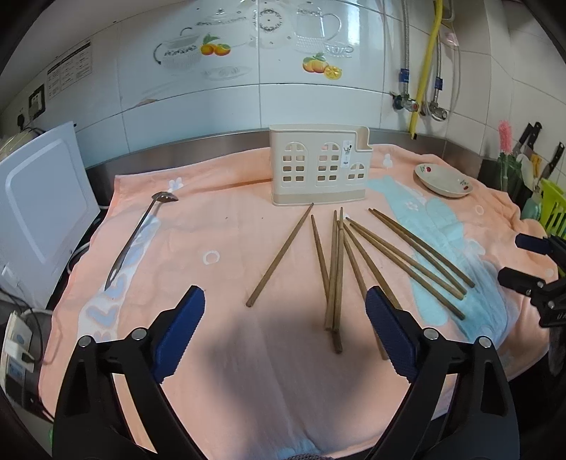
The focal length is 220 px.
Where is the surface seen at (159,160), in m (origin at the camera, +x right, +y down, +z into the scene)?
(-0.288, -0.156, 0.420)

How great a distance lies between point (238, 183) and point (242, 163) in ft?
0.146

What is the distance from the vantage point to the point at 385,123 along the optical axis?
20.45 inches

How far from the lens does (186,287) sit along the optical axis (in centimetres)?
24.9

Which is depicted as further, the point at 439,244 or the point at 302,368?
the point at 439,244

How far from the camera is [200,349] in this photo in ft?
0.611

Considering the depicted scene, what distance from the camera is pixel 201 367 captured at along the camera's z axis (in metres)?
0.170

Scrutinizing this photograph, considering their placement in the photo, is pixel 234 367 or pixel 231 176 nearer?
pixel 234 367

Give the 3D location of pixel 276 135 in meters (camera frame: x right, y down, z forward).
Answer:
(-0.013, -0.149, 0.326)

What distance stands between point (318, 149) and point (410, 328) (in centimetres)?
32.6

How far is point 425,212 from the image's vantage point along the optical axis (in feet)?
1.284

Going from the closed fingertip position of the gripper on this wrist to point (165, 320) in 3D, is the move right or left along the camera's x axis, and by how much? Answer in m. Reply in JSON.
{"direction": "left", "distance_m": 0.049}

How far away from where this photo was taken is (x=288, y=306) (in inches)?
9.21

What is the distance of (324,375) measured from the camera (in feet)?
0.551

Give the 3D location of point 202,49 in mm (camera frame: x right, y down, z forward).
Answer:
(-174, -377, 317)

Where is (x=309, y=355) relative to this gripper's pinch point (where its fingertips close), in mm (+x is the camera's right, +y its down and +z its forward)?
(24, 89, 55)

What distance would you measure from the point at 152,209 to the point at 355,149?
402mm

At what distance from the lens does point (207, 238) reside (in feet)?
1.068

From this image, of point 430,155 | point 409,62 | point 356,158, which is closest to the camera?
point 356,158

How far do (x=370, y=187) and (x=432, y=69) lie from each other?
449mm

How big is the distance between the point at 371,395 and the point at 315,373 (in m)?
0.060

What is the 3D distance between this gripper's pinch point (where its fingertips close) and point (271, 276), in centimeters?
14.2

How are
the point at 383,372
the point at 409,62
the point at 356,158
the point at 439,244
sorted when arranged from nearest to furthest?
the point at 383,372
the point at 439,244
the point at 356,158
the point at 409,62

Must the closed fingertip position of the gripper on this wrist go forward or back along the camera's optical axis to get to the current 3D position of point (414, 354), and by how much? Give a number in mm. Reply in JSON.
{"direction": "back", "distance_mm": 73}

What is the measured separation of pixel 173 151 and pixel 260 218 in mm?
265

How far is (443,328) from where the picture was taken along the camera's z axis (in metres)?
0.190

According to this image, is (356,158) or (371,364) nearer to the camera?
(371,364)
